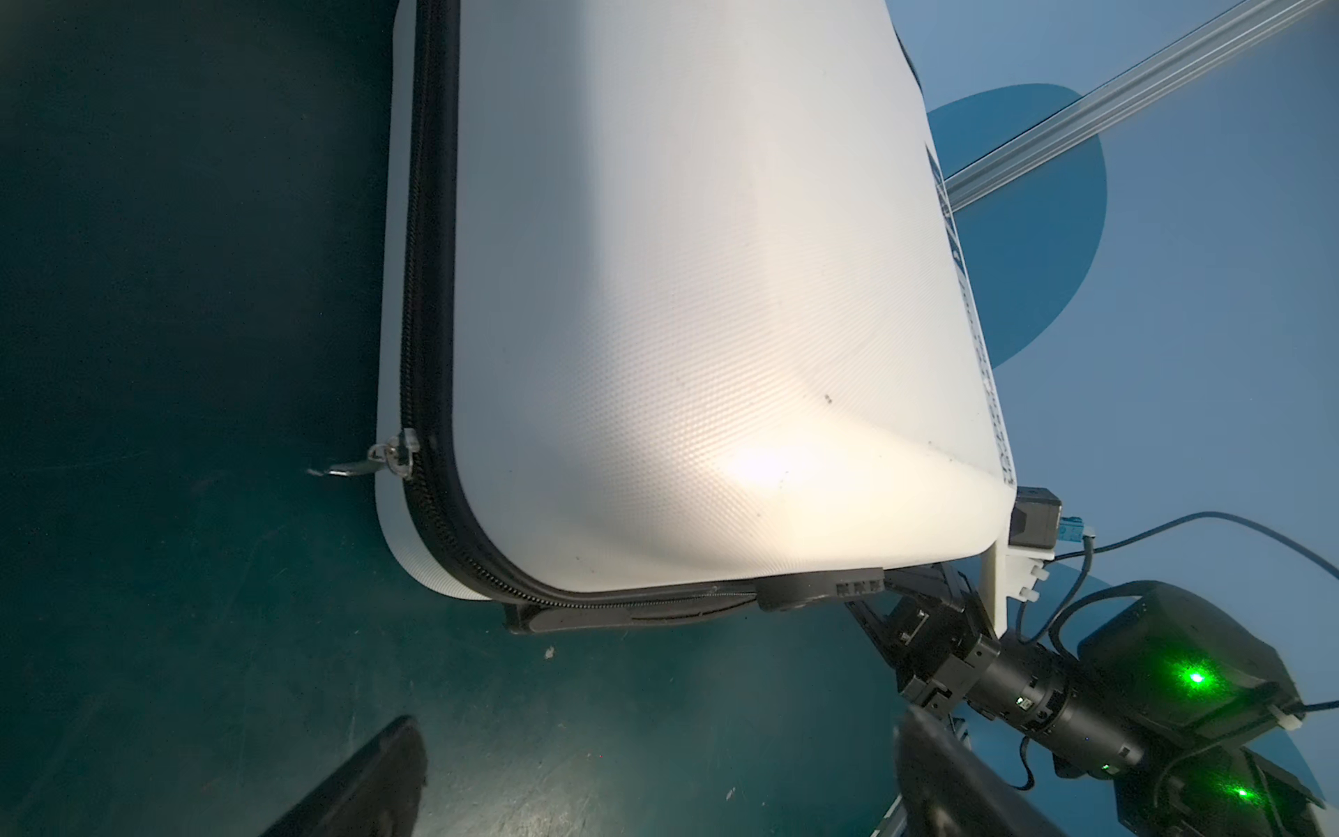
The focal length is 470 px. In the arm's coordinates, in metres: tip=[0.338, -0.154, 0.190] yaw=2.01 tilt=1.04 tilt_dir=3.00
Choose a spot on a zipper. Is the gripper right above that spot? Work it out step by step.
Zipper: at (428, 289)
Where the gripper would land: (391, 663)
Offset right in the image ≈ -0.041 m, ignoring height (the point only appears right of the landing spot because of the viewpoint)
Offset up in the image ≈ 0.105 m
Image right, in the arm's axes = (cos(yaw), sin(yaw)) = (cos(2.01), sin(2.01)) = (-0.425, 0.905)
Image up, in the arm's axes = (-sin(yaw), cos(yaw)) = (-0.905, -0.425)
Move = offset right · image right + offset up · image up = -0.041 · (-0.425, 0.905) + 0.105 · (-0.905, -0.425) = (-0.078, -0.082) m
Target = tip + move = (0.338, -0.154) + (-0.078, -0.082) = (0.260, -0.236) m
Length of the move = √((-0.078)² + (-0.082)²) = 0.113 m
Lined up (within 0.02 m)? 0.113 ≥ 0.02, so no
